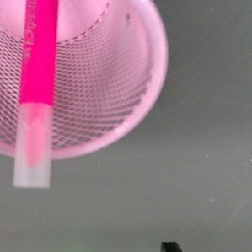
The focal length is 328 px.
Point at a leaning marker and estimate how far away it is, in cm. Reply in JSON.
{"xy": [39, 45], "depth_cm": 13.3}
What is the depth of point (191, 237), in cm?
43.1
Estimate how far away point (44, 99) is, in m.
0.132
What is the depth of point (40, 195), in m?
0.336
